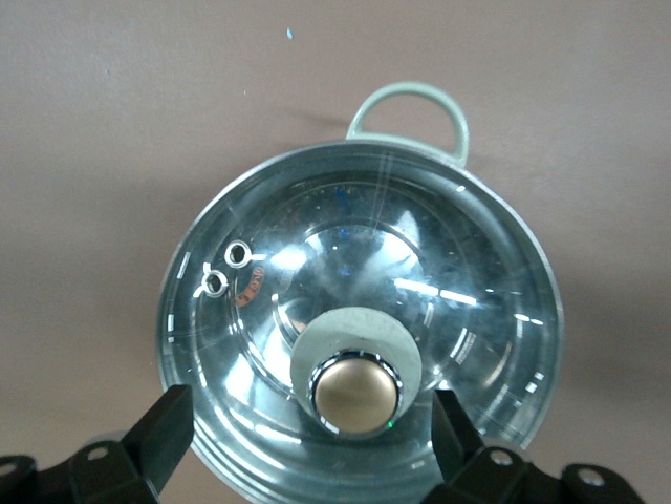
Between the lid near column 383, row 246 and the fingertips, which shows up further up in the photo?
the lid near column 383, row 246

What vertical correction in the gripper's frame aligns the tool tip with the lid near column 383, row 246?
up 0.058m

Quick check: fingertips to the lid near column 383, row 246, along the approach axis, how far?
0.140m

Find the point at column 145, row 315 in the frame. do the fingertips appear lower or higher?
lower

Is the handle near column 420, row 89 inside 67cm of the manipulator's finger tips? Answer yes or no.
yes

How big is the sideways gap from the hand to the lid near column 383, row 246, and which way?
right 0.043m

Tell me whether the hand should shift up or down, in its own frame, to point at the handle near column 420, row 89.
up

